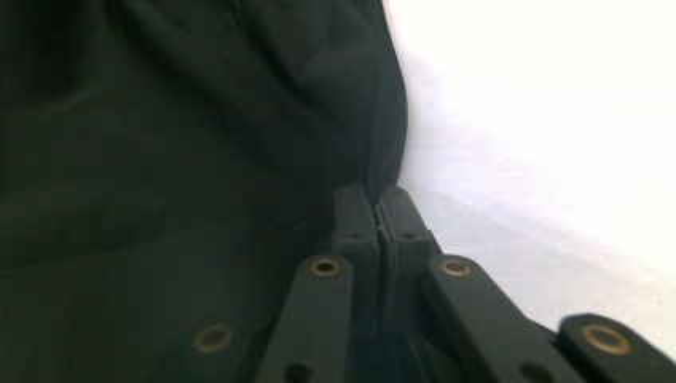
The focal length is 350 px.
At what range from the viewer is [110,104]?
0.163m

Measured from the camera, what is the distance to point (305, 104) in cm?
14.2

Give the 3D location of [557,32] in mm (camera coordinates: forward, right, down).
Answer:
(146, 94, -67)

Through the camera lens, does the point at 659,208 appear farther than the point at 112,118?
No

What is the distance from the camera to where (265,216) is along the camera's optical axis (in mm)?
139

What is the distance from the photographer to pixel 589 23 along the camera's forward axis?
0.146 m

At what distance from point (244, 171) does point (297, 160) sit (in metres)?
0.023

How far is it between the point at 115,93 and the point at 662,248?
228 millimetres

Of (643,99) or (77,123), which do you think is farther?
(77,123)

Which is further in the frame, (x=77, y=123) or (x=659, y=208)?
(x=77, y=123)

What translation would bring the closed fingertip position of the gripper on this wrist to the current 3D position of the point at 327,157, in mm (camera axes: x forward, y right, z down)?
(23, -13, -20)

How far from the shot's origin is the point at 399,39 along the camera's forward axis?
6.20 inches

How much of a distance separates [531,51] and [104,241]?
0.193 metres

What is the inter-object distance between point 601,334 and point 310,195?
99 mm

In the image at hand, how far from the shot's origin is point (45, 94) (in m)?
0.166

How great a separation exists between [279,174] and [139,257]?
64 mm

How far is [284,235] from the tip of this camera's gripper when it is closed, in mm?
40

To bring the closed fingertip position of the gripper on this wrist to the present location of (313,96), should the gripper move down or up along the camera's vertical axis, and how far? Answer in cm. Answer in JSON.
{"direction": "up", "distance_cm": 4.4}

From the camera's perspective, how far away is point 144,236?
139mm

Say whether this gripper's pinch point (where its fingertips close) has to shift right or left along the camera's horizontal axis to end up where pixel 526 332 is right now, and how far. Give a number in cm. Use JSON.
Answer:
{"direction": "right", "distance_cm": 2.0}

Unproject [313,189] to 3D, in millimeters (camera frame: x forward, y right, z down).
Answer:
(136, -9, -1)

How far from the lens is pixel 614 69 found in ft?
0.449

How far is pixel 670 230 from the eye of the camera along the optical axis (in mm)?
114

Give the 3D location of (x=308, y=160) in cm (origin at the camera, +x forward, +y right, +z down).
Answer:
(13.8, -1.1, -1.2)

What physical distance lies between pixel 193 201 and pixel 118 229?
31 millimetres
